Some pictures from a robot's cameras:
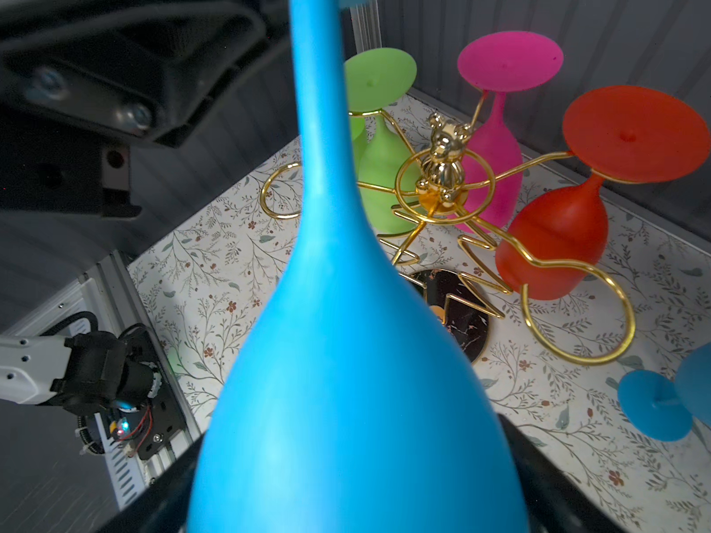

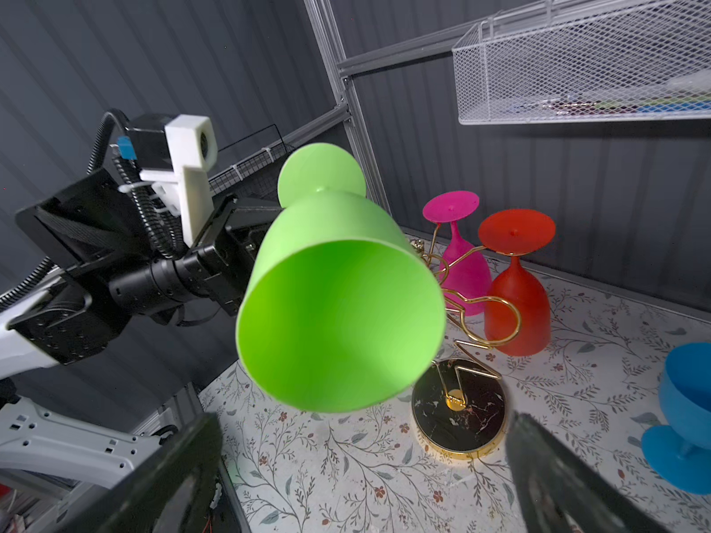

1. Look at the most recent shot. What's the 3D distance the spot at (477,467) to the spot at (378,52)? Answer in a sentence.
The Euclidean distance from the spot at (477,467) to the spot at (378,52) measures 781 mm.
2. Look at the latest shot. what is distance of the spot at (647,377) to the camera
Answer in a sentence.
As far as I can tell, the spot at (647,377) is 444 mm from the camera.
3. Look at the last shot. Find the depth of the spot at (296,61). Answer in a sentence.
The camera is separated from the spot at (296,61) by 740 mm.
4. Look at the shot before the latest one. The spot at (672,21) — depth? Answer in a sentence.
The estimated depth of the spot at (672,21) from the camera is 337 mm.
